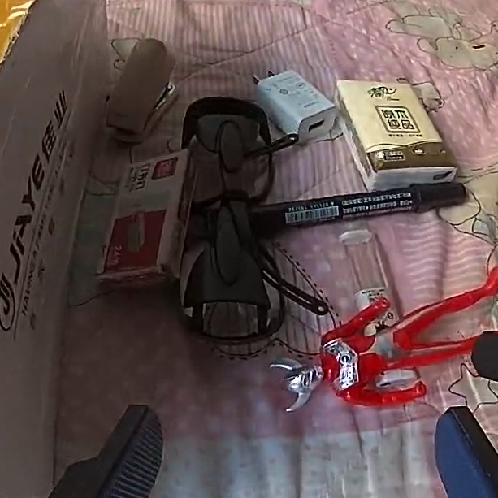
Between the tissue pack and the white charger, which has the smaller pixel column number, counting from the image's left edge: the tissue pack or the white charger? the white charger
Would turning the camera right swing it away from or toward the brown clip? away from
Turn this picture upside down. Is the tissue pack then on the right or left of the brown clip? left
